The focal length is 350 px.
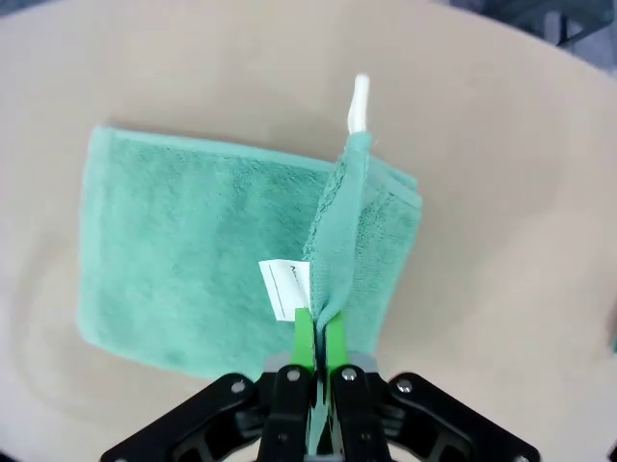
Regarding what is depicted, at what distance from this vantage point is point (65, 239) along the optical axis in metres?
0.237

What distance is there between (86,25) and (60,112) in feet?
0.233

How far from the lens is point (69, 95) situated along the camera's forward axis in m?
0.206

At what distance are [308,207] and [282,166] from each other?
0.105 ft

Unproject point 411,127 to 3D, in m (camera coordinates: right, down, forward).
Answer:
(0.067, -0.074, 0.219)

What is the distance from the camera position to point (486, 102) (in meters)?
0.214

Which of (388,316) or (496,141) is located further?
(388,316)

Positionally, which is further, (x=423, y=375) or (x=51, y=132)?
(x=423, y=375)

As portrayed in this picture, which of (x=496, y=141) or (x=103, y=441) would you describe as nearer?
(x=496, y=141)

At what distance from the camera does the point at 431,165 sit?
0.226 m

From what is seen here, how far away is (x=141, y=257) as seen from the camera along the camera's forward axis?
0.785ft

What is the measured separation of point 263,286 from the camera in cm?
24.4

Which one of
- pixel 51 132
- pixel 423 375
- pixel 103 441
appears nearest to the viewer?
pixel 51 132

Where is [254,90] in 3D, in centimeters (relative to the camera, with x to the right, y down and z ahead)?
(-3.6, -9.6, 21.2)

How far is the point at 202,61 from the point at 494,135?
8.21 inches

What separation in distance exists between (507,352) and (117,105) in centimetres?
37.7

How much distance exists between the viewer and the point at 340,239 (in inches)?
5.30

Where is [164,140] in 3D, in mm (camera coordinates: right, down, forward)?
(-99, -67, 218)

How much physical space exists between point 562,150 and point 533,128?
0.035 meters

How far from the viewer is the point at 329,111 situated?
21.6 cm

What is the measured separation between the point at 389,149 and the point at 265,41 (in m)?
0.109

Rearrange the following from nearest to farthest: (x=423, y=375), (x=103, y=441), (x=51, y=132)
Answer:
(x=51, y=132)
(x=423, y=375)
(x=103, y=441)

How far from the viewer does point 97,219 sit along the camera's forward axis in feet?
0.759
